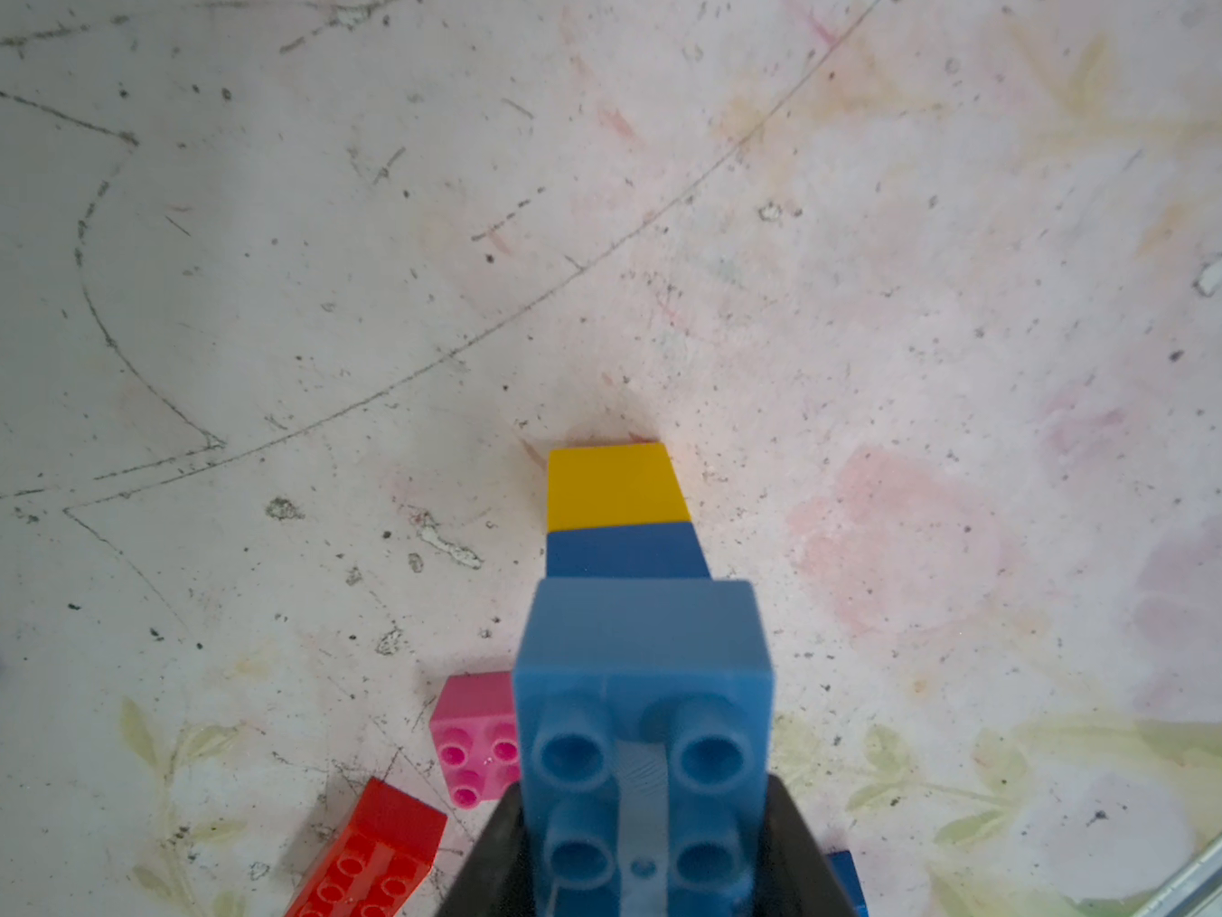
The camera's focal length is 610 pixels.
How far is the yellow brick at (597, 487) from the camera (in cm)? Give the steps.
True size ≈ 3.1 cm
Opposite edges: (548, 491), (677, 481)
Apparent size = √((677 − 548)² + (491 − 481)²) = 129 px
Distance from the camera = focal length × true size ÷ apparent size = 610 × 3.1 ÷ 129 = 14.7 cm
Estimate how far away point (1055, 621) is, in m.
0.188
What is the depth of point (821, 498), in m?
0.175
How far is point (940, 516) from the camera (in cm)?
17.6
